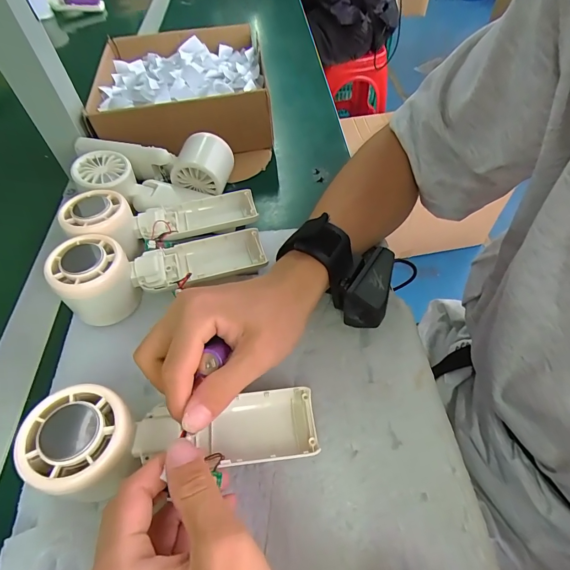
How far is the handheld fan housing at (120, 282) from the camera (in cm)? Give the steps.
Edge pixels: (61, 301), (255, 228)
Physical size ≈ 17.3 cm
Size in the image = √((255 − 61)² + (301 − 228)²) = 207 px
Focal length ≈ 360 px
Depth = focal length × physical size ÷ size in the image = 360 × 17.3 ÷ 207 = 30.1 cm
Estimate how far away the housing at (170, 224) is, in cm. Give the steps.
Edge pixels: (57, 219), (258, 219)
Physical size ≈ 18.5 cm
Size in the image = 258 − 57 = 201 px
Depth = focal length × physical size ÷ size in the image = 360 × 18.5 ÷ 201 = 33.1 cm
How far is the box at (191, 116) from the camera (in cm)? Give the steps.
Edge pixels: (84, 109), (271, 111)
Physical size ≈ 24.5 cm
Size in the image = √((271 − 84)² + (111 − 109)²) = 187 px
Depth = focal length × physical size ÷ size in the image = 360 × 24.5 ÷ 187 = 47.2 cm
